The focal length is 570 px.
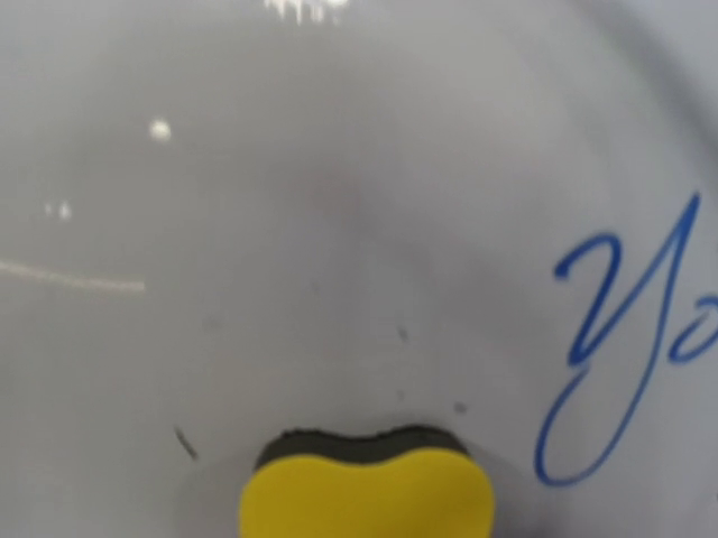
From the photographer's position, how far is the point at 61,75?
0.294ft

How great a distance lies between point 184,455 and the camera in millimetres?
104

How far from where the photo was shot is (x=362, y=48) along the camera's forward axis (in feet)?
0.32

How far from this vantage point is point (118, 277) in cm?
9.8

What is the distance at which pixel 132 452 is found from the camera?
0.333 feet

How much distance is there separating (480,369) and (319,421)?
3.3cm

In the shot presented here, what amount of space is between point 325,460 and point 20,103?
0.260 feet

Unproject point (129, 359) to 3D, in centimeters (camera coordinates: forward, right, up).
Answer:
(10.0, -4.1, -1.6)

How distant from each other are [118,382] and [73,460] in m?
0.02

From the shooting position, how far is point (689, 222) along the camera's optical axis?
0.10m

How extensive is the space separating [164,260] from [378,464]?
51 millimetres

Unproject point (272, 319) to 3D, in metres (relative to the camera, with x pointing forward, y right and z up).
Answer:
(0.104, -0.015, -0.009)

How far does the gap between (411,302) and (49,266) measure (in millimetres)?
67

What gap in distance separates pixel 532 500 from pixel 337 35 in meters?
0.10

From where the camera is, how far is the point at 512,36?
0.10 metres

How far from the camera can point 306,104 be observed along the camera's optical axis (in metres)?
0.10

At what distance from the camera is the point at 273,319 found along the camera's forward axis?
10.4 cm

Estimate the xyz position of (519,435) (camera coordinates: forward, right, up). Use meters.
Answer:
(0.110, 0.033, -0.033)
